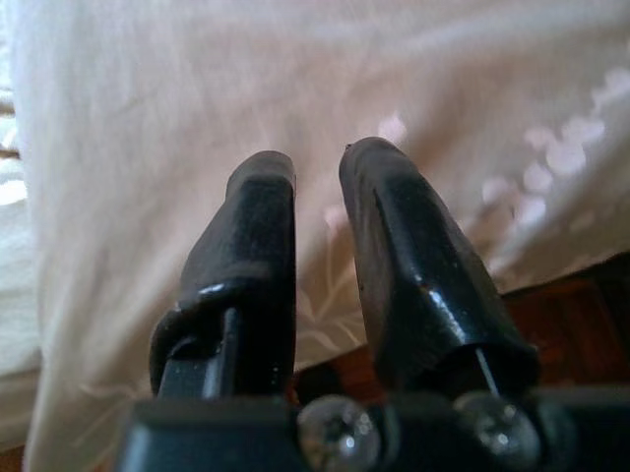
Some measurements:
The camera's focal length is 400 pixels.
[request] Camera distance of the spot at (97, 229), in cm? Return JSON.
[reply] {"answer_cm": 16.5}
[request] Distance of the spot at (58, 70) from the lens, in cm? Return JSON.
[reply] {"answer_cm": 17.2}
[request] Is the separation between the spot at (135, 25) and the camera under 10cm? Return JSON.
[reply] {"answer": false}
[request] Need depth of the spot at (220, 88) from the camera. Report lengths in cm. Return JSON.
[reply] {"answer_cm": 16.3}
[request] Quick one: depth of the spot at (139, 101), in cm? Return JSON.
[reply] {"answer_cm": 16.7}
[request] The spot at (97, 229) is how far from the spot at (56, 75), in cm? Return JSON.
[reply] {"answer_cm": 7.0}
